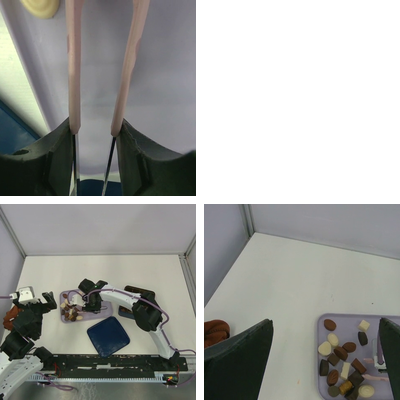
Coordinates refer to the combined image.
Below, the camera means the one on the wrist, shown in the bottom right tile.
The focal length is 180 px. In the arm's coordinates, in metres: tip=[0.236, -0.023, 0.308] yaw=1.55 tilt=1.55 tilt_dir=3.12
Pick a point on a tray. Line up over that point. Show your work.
Tray: at (344, 317)
Where the gripper would land: (308, 395)
Error right in the picture: about 0.090 m
Error up in the picture: about 0.199 m
Picture right, in the arm's axes = (cos(yaw), sin(yaw)) = (cos(1.55), sin(1.55)) = (0.021, 1.000)
Picture up, in the arm's axes = (-sin(yaw), cos(yaw)) = (-1.000, 0.021)
Move = error right * picture right + error up * picture up = 0.090 * (0.021, 1.000) + 0.199 * (-1.000, 0.021) = (-0.197, 0.094) m
New position = tip + move = (0.236, -0.023) + (-0.197, 0.094) = (0.039, 0.071) m
Length of the move = sqrt((-0.197)^2 + 0.094^2) = 0.218 m
Lined up to begin with (within 0.02 m)? 0.218 >= 0.02, so no
